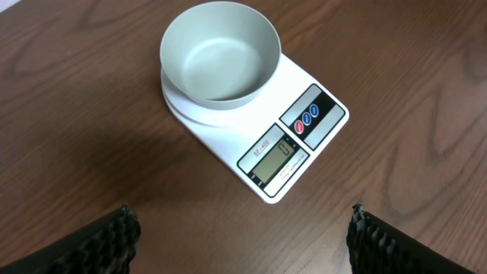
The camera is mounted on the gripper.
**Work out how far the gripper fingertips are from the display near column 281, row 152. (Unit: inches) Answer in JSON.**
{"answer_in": 7.5}

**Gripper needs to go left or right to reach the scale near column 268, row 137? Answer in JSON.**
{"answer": "right"}

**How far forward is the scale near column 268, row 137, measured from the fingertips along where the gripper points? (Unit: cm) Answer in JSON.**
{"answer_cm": 18.3}

